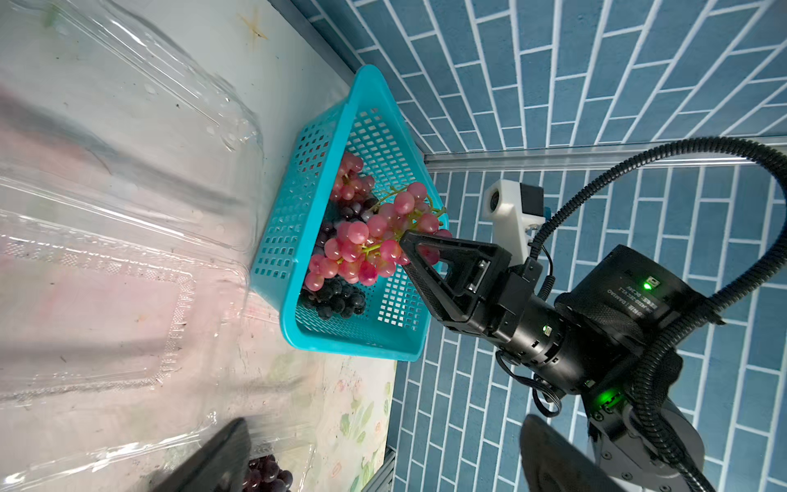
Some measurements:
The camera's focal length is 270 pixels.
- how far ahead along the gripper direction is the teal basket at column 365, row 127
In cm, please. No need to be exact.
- 30 cm in the pointing direction.
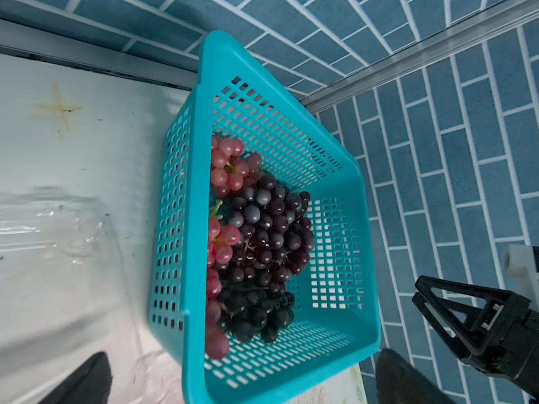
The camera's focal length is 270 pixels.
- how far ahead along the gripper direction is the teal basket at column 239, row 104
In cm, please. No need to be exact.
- 22 cm in the pointing direction.
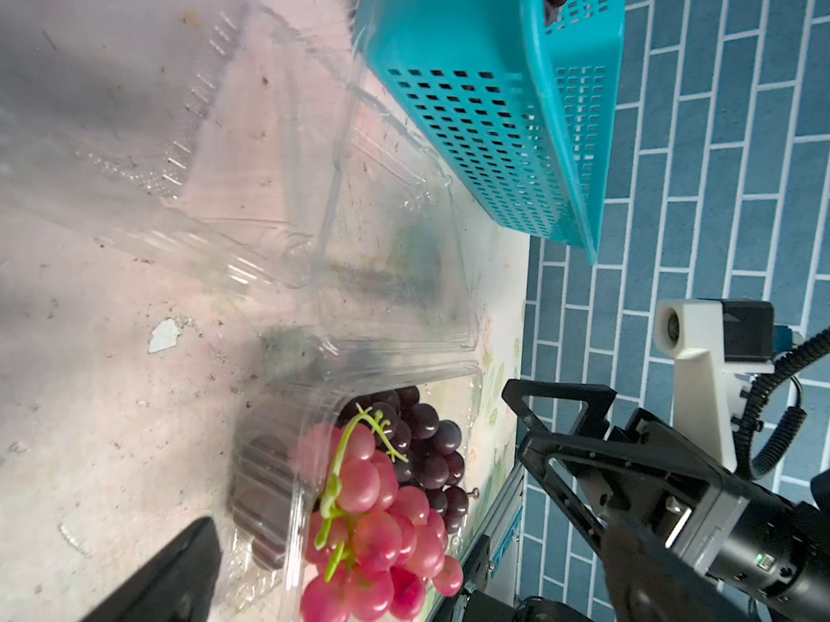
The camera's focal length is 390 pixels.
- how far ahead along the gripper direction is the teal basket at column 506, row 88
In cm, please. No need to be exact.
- 15 cm in the pointing direction.
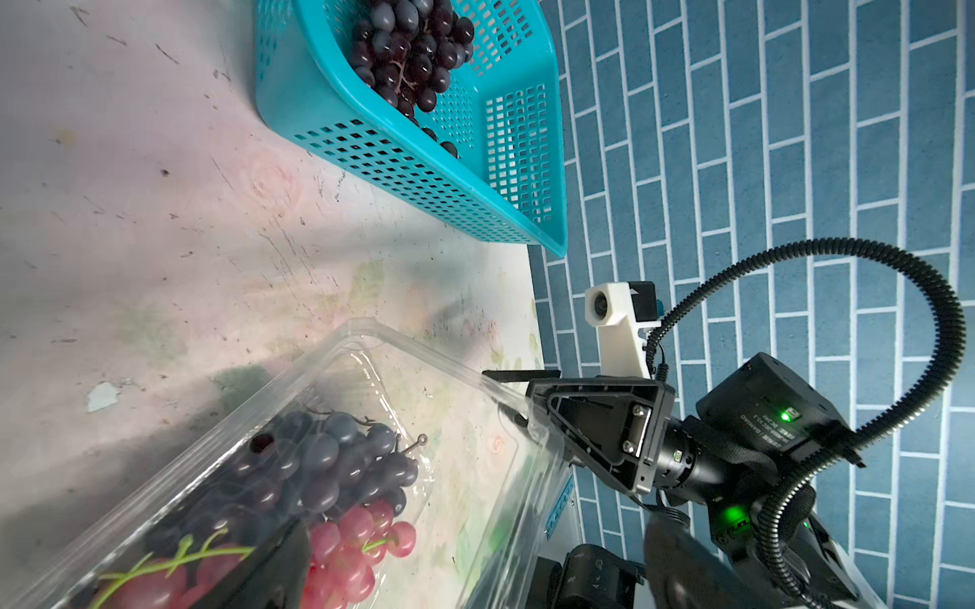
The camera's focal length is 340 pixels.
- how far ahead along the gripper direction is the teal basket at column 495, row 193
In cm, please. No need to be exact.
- 21 cm in the pointing direction.
